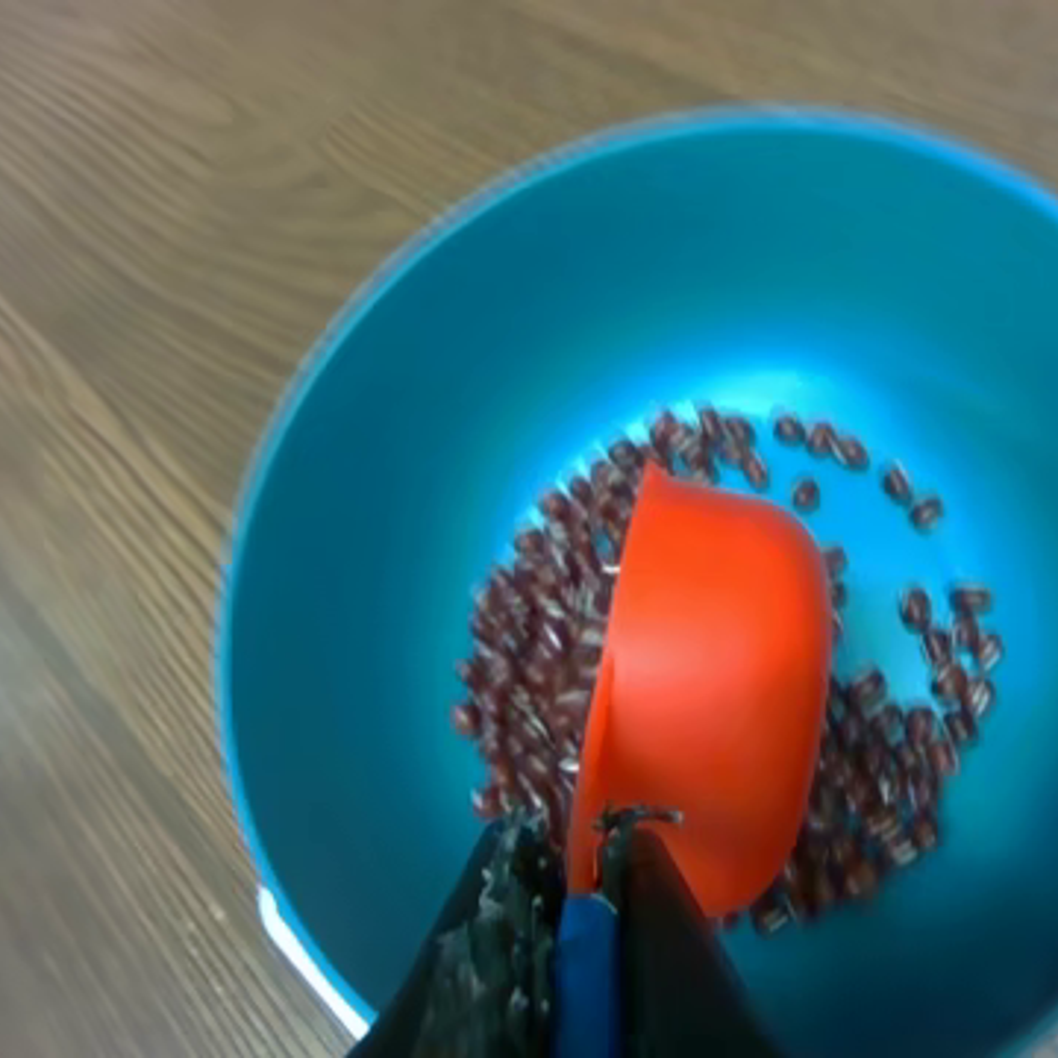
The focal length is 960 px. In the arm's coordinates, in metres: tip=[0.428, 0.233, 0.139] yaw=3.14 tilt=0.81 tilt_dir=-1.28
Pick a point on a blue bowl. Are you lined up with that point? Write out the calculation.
Blue bowl: at (747, 260)
Spot straight below the gripper: (781, 866)
Gap right in the image ~ 0.008 m (measured parallel to the ground, though from here the point appears left of the landing spot)
Gap up in the image ~ 0.121 m
Image right, in the arm's axes = (cos(yaw), sin(yaw)) = (cos(3.14), sin(3.14)) = (-1.000, 0.002)
Image up, in the arm's axes = (-sin(yaw), cos(yaw)) = (-0.002, -1.000)
Move = gap right * image right + gap up * image up = 0.008 * (-1.000, 0.002) + 0.121 * (-0.002, -1.000) = (-0.008, -0.121) m
Goal = tip + move = (0.428, 0.233) + (-0.008, -0.121) = (0.420, 0.112) m
Distance to move = sqrt((-0.008)**2 + (-0.121)**2) = 0.121 m
Lined up (within 0.02 m)? 0.121 >= 0.02, so no
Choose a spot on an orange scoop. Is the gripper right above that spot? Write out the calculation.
Orange scoop: at (715, 645)
Spot straight below the gripper: (781, 866)
Gap right in the image ~ 0.009 m (measured parallel to the ground, though from here the point appears left of the landing spot)
Gap up in the image ~ 0.027 m
Image right, in the arm's axes = (cos(yaw), sin(yaw)) = (cos(3.14), sin(3.14)) = (-1.000, 0.002)
Image up, in the arm's axes = (-sin(yaw), cos(yaw)) = (-0.002, -1.000)
Move = gap right * image right + gap up * image up = 0.009 * (-1.000, 0.002) + 0.027 * (-0.002, -1.000) = (-0.009, -0.027) m
Goal = tip + move = (0.428, 0.233) + (-0.009, -0.027) = (0.419, 0.206) m
Distance to move = sqrt((-0.009)**2 + (-0.027)**2) = 0.028 m
Lined up (within 0.02 m)? 0.028 >= 0.02, so no
